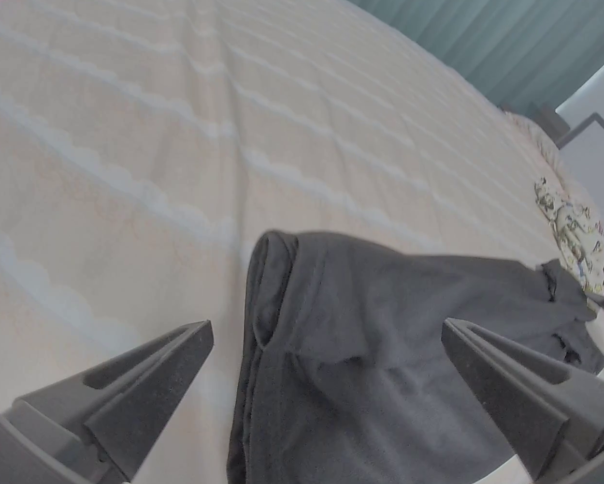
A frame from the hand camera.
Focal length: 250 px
The spot at [536, 57] — depth?
(A) 427.7 cm
(B) 196.3 cm
(C) 90.1 cm
(D) 41.3 cm
(C)
The spot at [374, 87] — depth?
(A) 20.8 cm
(B) 61.6 cm
(C) 35.8 cm
(C)
The spot at [423, 206] — depth?
(A) 25.3 cm
(B) 38.3 cm
(A)
The spot at [326, 226] — depth?
(A) 8.7 cm
(B) 90.0 cm
(C) 19.0 cm
(D) 41.4 cm
(C)
The spot at [501, 104] — depth?
(A) 61.7 cm
(B) 30.1 cm
(C) 259.0 cm
(D) 126.4 cm
(D)
The spot at [520, 173] — depth?
(A) 12.0 cm
(B) 5.7 cm
(C) 25.2 cm
(D) 52.9 cm
(D)
The spot at [250, 55] — depth?
(A) 25.7 cm
(B) 220.4 cm
(C) 107.7 cm
(D) 52.6 cm
(A)
Calculate the distance from the spot at [536, 57] to the spot at [501, 104].
(A) 42.0 cm
(B) 87.6 cm
(A)
